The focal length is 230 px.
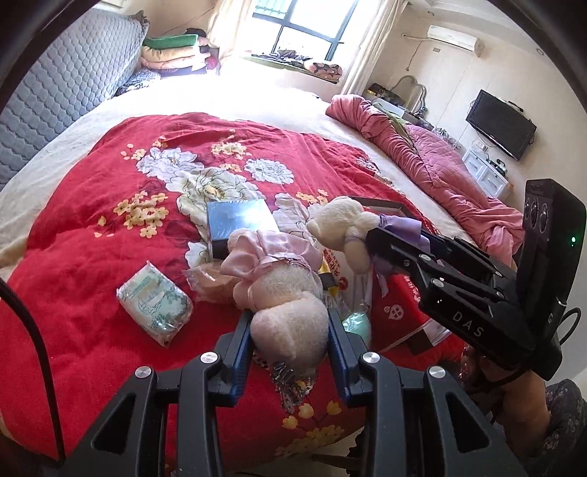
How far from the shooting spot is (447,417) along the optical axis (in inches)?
1.63

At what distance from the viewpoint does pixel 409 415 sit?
0.056 metres

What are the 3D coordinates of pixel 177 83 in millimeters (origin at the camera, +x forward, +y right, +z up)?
(874, -650, 992)

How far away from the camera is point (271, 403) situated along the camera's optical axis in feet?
0.580

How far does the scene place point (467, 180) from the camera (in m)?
0.728

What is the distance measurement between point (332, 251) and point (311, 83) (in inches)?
119.15

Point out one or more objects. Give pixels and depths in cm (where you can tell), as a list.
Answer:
- tissue pack [154,304]: 18.1 cm
- pink-bowed plush [289,315]: 9.1 cm
- red quilt [91,235]
- bed [256,98]: 91.0 cm

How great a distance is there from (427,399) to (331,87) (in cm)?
335.5

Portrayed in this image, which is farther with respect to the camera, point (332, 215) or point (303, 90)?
point (303, 90)

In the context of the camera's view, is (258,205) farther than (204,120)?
No

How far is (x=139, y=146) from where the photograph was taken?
0.369 m

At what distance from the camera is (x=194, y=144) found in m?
0.437

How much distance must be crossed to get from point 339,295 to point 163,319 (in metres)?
0.186

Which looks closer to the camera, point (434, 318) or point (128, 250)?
point (434, 318)

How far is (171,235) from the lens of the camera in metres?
0.267

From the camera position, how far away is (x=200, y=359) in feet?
0.240

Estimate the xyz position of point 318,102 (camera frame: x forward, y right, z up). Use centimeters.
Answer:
(138.9, 20.0, 114.8)

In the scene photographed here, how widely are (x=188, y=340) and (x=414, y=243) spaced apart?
214 millimetres
